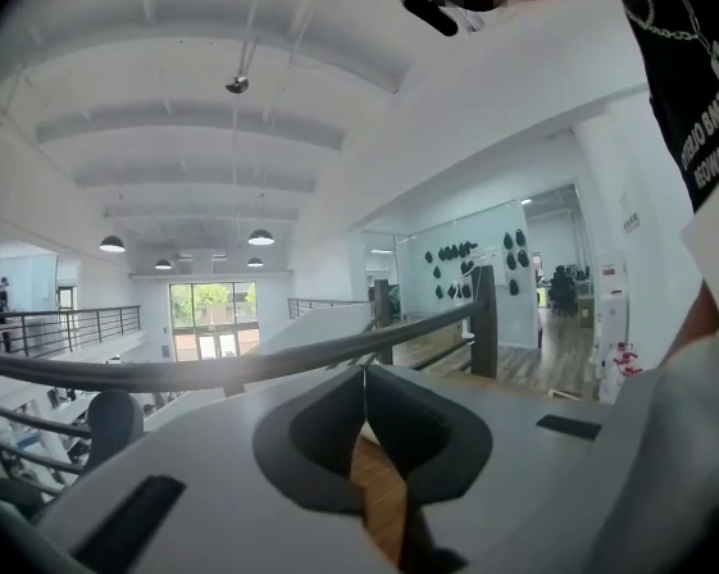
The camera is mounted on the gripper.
z offset point (408, 250) from point (349, 190) (metres): 1.5
z offset point (228, 258) from point (346, 303) (metres): 1.7
z offset point (291, 151) from point (394, 176) (metres): 0.9
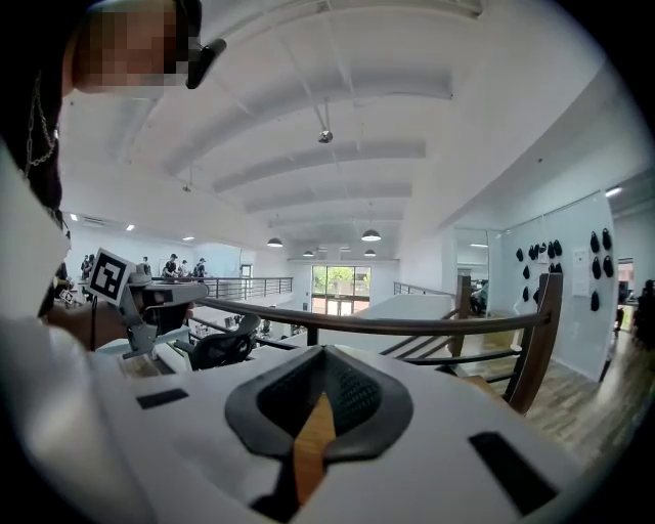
z offset point (330, 299) from point (358, 215) (metres): 2.0
